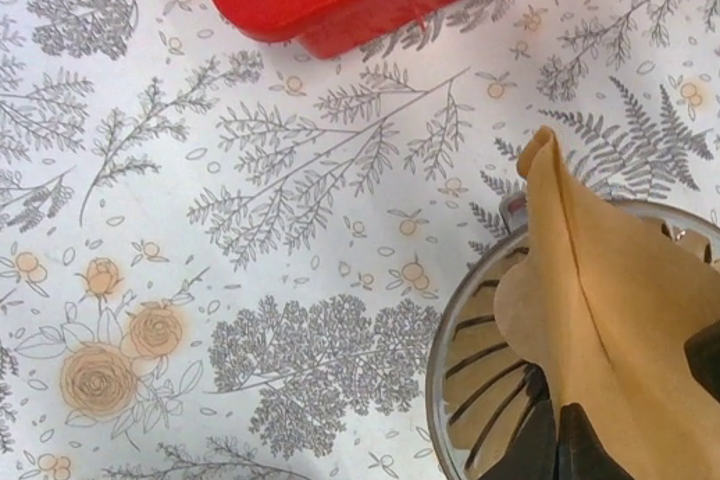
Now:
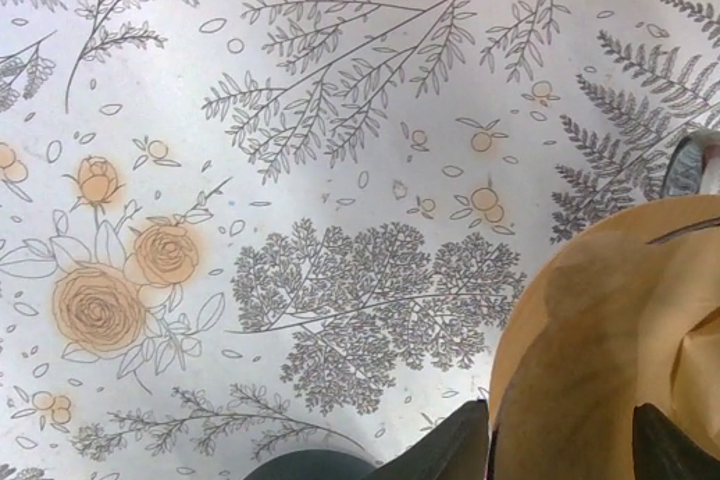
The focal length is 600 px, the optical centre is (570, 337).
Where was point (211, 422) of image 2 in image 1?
[190, 471]
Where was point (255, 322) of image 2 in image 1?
[227, 383]
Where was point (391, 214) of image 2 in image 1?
[338, 288]
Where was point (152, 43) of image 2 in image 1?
[149, 170]
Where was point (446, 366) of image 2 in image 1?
[388, 411]
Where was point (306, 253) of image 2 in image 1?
[270, 324]
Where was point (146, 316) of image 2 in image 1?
[137, 384]
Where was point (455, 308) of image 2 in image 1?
[393, 361]
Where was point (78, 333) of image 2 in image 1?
[80, 401]
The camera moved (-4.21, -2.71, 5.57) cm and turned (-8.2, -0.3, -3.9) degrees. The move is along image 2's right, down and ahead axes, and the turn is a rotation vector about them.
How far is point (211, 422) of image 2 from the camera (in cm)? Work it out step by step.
Match in image 1: (190, 471)
Lens distortion: small
Without the rotation = (190, 471) rotated by (8.2, 0.3, 3.9) degrees = (196, 358)
Shift in y = 358 − 422 = -64 px
Pixels from centre = 358 − 337 = 21 px
Depth = (focal length × move down − pixels from centre × move ahead) ÷ shift = (600 × (-2.71) − 21 × 5.57) ÷ (-64) = (-1626 − 116.97) ÷ (-64) = -1742.97 ÷ (-64) = 27.2 cm
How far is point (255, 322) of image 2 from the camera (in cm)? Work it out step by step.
Match in image 1: (227, 383)
Lens distortion: small
Without the rotation = (227, 383) rotated by (8.2, 0.3, 3.9) degrees = (231, 274)
Shift in y = 274 − 322 = -48 px
Pixels from centre = 274 − 337 = -63 px
Depth = (focal length × move down − pixels from centre × move ahead) ÷ shift = (600 × (-2.71) − (-63) × 5.57) ÷ (-48) = (-1626 − (-350.91)) ÷ (-48) = -1275.09 ÷ (-48) = 26.6 cm
